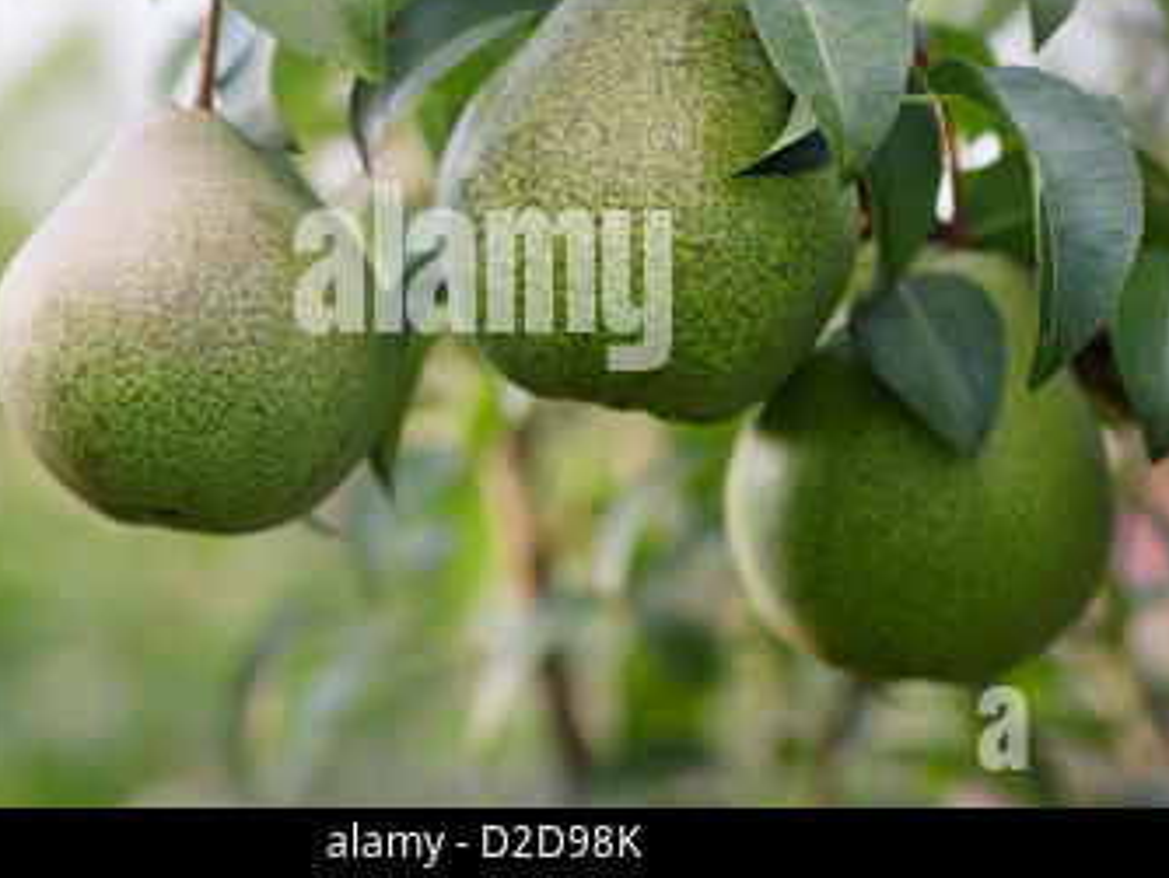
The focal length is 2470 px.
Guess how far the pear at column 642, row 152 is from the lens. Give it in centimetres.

47cm

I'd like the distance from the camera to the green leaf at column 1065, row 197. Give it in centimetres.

45cm

